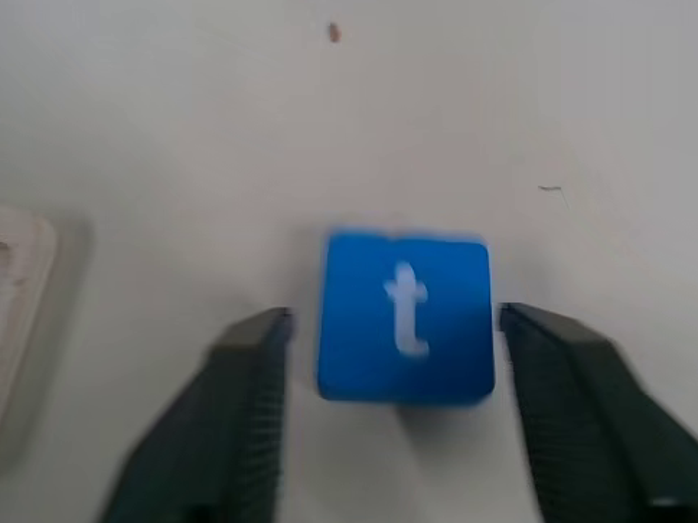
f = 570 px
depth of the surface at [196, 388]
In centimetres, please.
7 centimetres.
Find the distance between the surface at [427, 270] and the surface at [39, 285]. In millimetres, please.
87 millimetres.
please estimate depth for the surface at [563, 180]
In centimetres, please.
13 centimetres.
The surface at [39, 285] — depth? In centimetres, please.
13 centimetres.
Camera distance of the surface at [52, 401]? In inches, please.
5 inches.
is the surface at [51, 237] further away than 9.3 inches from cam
No.
